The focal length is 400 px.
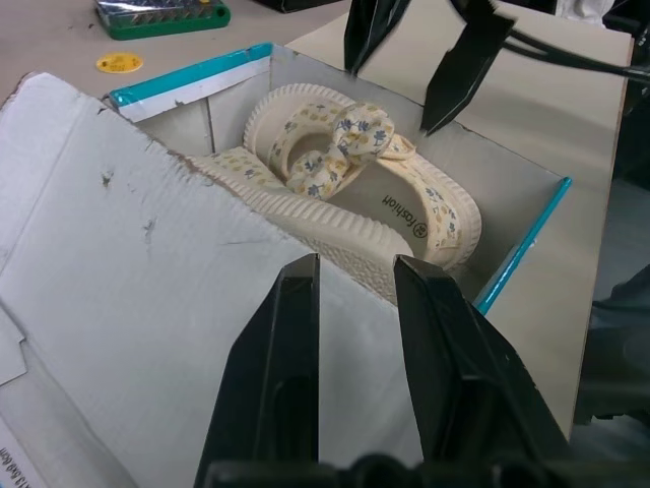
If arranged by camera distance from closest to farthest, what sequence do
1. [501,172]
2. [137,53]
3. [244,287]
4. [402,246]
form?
[244,287], [402,246], [501,172], [137,53]

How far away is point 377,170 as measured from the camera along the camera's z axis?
0.206m

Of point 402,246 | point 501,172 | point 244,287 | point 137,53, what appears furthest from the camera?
point 137,53

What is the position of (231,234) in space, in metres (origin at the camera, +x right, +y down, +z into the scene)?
(-0.033, -0.004, 0.141)

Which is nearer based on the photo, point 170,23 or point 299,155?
point 299,155

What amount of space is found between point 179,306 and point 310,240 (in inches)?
2.19

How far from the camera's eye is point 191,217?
0.148 meters

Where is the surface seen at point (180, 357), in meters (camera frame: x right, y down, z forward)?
(-0.052, 0.040, 0.145)

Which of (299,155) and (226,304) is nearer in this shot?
(226,304)

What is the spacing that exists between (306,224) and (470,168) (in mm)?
117

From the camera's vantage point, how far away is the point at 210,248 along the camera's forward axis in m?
0.143

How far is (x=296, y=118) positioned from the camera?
23.9cm

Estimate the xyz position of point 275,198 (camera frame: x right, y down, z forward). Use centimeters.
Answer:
(-2.2, -2.2, 18.1)

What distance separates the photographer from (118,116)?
0.171 m

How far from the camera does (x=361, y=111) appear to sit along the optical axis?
0.660ft

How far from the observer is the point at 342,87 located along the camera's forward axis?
254 mm

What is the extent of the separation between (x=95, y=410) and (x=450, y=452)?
159 millimetres

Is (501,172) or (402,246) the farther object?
(501,172)

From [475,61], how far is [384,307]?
16.2 centimetres

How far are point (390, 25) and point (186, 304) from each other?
0.158m

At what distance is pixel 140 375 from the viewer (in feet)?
0.505

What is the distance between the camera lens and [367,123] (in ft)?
0.648

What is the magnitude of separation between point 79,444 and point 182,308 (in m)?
0.083
